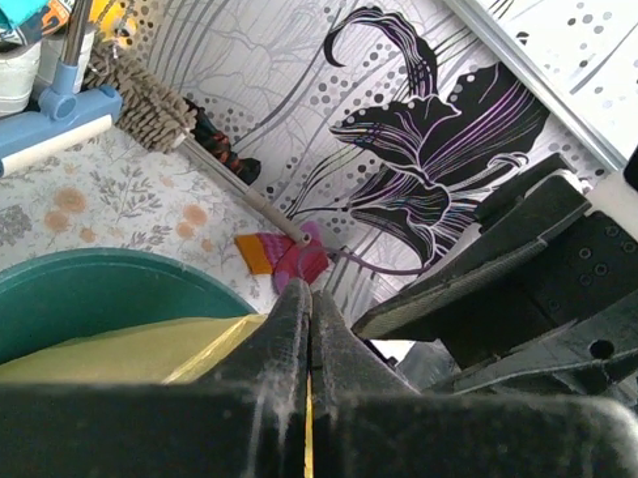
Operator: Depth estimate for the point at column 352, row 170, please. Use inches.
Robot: 35.7
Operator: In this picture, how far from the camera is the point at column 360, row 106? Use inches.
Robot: 33.1
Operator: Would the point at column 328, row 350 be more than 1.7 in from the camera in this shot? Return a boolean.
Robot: true
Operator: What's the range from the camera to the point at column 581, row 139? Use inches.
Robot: 29.3
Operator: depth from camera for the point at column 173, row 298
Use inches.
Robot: 14.5
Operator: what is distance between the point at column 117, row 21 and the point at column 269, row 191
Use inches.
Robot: 15.5
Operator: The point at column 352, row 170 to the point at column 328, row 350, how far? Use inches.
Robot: 32.5
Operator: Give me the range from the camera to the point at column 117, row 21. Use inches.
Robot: 33.6
